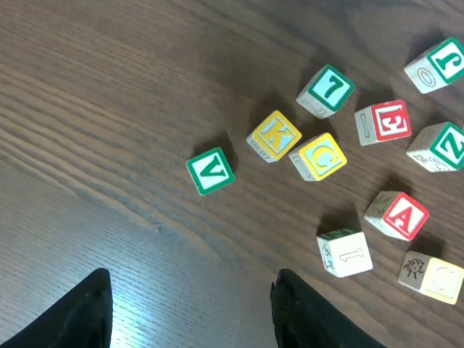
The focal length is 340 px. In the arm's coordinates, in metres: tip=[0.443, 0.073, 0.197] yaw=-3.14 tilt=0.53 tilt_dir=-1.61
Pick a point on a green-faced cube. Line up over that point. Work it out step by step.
Green-faced cube: at (441, 147)
Going straight down, the gripper lands at: (182, 225)
Gap right in the picture ≈ 0.208 m
Gap up in the picture ≈ 0.067 m
Picture right, in the arm's axes = (cos(yaw), sin(yaw)) = (cos(-3.14), sin(-3.14)) = (-1.000, -0.002)
Picture up, in the arm's axes = (-sin(yaw), cos(yaw)) = (0.002, -1.000)
Move = gap right × picture right + gap up × picture up = 0.208 × (-1.000, -0.002) + 0.067 × (0.002, -1.000) = (-0.208, -0.067) m
Goal = tip + move = (0.443, 0.073) + (-0.208, -0.067) = (0.235, 0.006) m
Length of the move = √((-0.208)² + (-0.067)²) = 0.219 m
Lined up before the move (within 0.02 m)? 0.219 ≥ 0.02, so no
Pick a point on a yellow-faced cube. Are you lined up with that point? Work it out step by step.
Yellow-faced cube: at (274, 137)
Going straight down, the gripper lands at: (182, 225)
Gap right in the picture ≈ 0.072 m
Gap up in the picture ≈ 0.073 m
Picture right, in the arm's axes = (cos(yaw), sin(yaw)) = (cos(-3.14), sin(-3.14)) = (-1.000, -0.002)
Picture up, in the arm's axes = (-sin(yaw), cos(yaw)) = (0.002, -1.000)
Move = gap right × picture right + gap up × picture up = 0.072 × (-1.000, -0.002) + 0.073 × (0.002, -1.000) = (-0.072, -0.073) m
Goal = tip + move = (0.443, 0.073) + (-0.072, -0.073) = (0.371, 0.000) m
Length of the move = √((-0.072)² + (-0.073)²) = 0.103 m
Lined up (within 0.02 m)? 0.103 ≥ 0.02, so no
